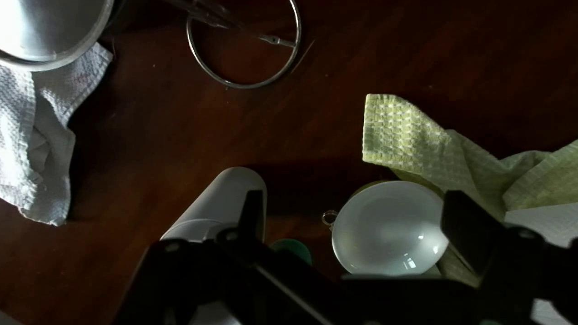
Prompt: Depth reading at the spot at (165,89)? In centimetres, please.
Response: 39.3 cm.

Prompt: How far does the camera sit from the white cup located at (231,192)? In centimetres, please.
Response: 32.7 cm.

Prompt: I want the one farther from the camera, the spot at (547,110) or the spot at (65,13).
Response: The spot at (547,110).

